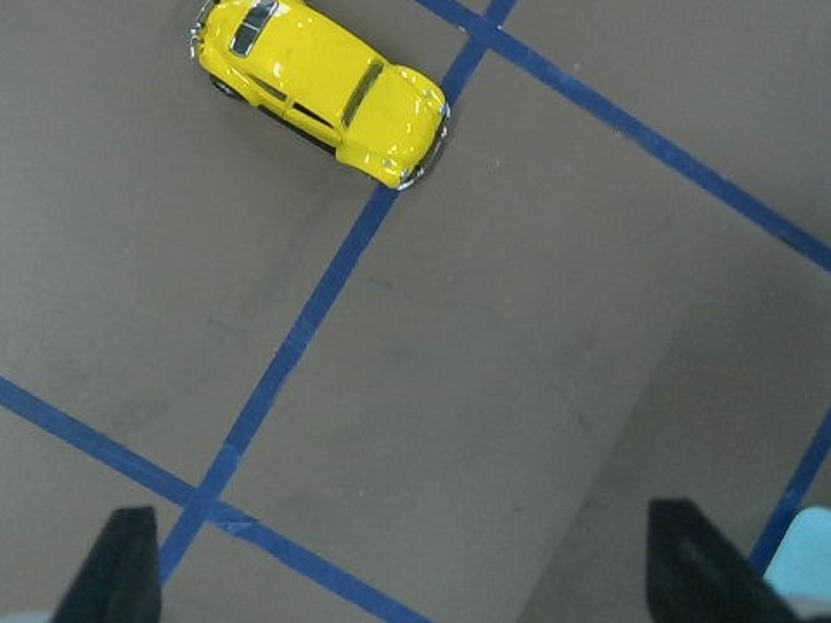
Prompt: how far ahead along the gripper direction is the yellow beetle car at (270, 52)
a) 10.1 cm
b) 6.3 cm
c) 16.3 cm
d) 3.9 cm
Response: c)

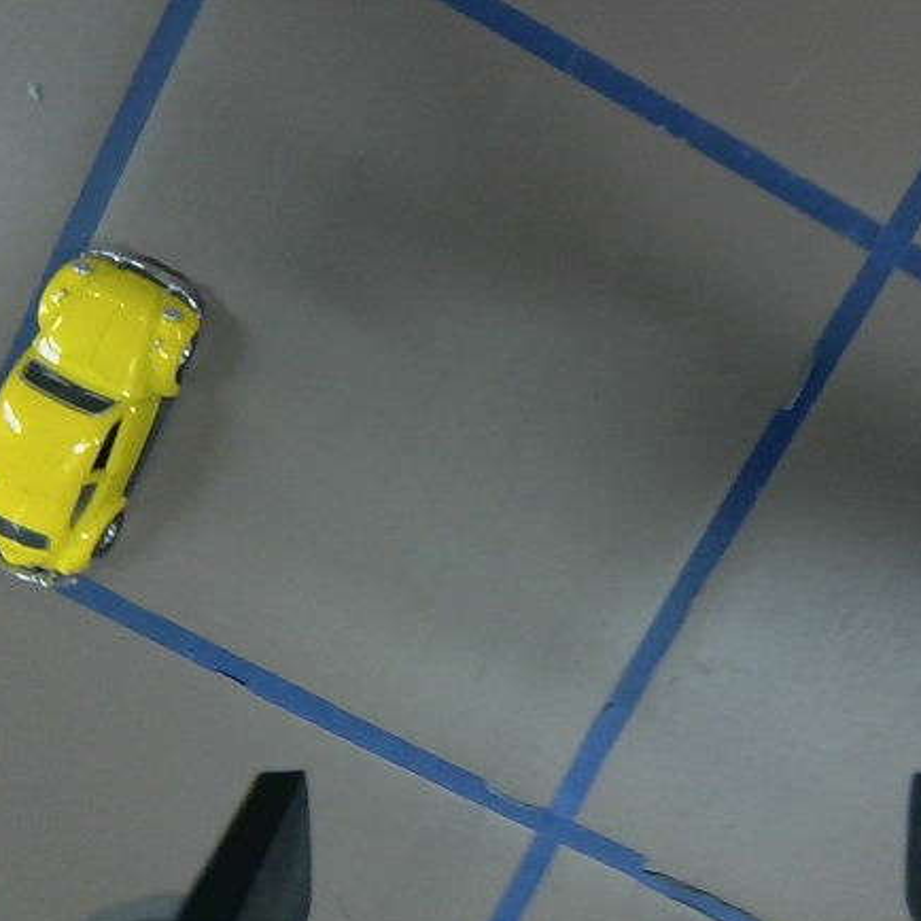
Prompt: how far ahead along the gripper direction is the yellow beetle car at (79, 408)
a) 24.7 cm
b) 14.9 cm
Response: b)

